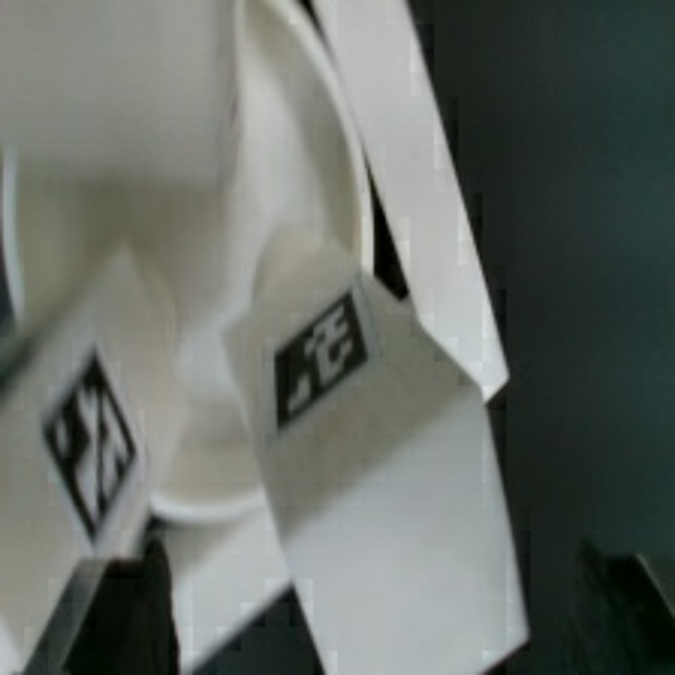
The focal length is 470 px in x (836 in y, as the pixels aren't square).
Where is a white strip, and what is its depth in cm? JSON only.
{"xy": [375, 43], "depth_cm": 12.5}
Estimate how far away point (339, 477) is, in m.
0.076
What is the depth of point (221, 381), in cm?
16.8
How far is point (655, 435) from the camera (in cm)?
20.1
